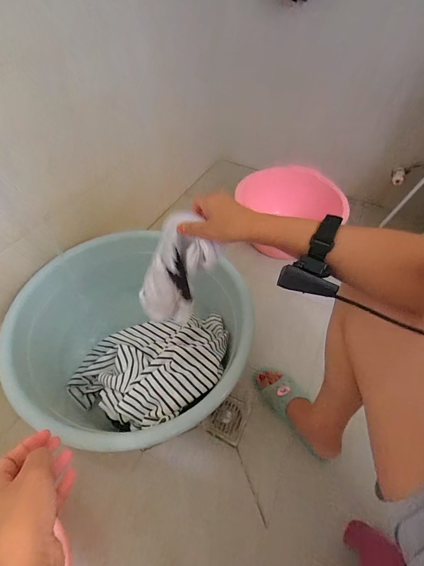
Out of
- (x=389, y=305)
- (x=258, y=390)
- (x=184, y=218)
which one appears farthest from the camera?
(x=258, y=390)

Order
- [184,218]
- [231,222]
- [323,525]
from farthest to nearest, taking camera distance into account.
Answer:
[323,525] → [184,218] → [231,222]

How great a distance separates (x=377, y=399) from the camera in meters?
0.455

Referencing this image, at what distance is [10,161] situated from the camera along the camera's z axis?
579 mm

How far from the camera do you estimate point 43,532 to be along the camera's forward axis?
219 mm

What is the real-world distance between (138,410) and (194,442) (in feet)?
0.610

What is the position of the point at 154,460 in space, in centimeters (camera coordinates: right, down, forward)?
(-13.0, 40.1, 67.1)

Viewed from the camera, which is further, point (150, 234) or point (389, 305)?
point (150, 234)

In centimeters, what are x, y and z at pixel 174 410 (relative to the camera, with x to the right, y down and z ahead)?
(-7.3, 24.8, 57.5)

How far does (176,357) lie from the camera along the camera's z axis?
0.619 meters

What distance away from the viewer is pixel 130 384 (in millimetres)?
621

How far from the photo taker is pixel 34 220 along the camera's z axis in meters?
0.688

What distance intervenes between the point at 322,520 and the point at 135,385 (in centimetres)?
47.0

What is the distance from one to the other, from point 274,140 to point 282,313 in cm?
73.7

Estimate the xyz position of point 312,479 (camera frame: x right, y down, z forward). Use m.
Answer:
(0.220, 0.427, 0.647)

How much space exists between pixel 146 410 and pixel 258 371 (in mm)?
318

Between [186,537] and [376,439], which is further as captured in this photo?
[186,537]

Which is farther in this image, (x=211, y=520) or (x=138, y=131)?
(x=138, y=131)

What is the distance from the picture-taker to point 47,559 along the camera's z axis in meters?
0.209

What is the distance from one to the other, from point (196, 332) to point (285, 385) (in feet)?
0.933

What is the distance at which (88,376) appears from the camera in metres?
0.732

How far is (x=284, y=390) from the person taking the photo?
720 millimetres

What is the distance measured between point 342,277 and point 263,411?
48.6 centimetres
